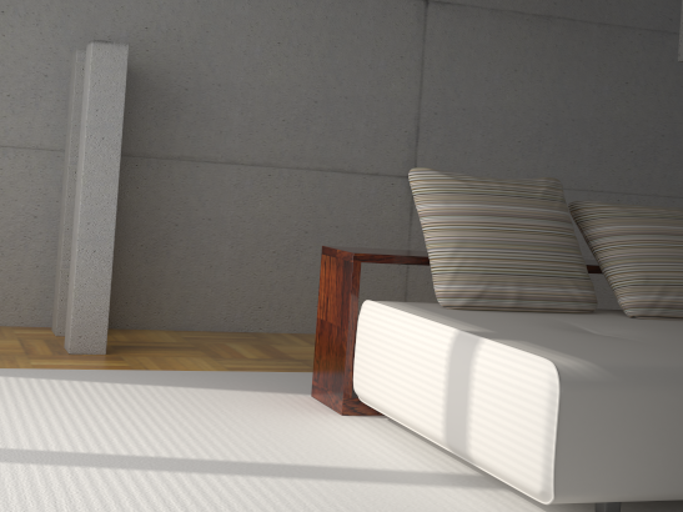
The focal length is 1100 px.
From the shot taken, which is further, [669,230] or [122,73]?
[122,73]

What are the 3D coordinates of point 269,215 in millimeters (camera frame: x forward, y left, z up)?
(7229, 476, 268)

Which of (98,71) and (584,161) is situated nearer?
(98,71)

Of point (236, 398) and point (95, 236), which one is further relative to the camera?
point (95, 236)

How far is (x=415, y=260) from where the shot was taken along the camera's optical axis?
4989 mm

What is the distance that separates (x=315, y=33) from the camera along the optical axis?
23.7ft

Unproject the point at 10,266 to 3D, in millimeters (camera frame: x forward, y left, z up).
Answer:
(6659, 2013, -65)

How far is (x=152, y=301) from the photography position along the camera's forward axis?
7002 millimetres

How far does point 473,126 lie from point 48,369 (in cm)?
359

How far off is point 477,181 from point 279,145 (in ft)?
8.04

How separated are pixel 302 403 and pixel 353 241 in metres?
2.50

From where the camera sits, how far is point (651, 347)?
400cm

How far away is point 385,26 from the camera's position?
7407 millimetres

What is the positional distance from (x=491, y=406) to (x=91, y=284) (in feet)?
9.34

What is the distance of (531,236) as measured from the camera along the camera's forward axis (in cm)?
492

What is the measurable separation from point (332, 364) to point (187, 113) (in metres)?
2.55

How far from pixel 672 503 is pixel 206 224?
387cm

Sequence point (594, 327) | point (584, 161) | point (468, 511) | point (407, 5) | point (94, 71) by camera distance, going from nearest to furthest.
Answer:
point (468, 511) < point (594, 327) < point (94, 71) < point (407, 5) < point (584, 161)

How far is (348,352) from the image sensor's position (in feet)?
16.1

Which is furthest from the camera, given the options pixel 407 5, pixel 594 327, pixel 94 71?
pixel 407 5

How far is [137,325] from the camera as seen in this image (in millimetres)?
6982

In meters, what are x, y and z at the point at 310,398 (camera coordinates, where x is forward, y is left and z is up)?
(5.24, 0.15, -0.66)

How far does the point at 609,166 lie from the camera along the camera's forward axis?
8.15 metres
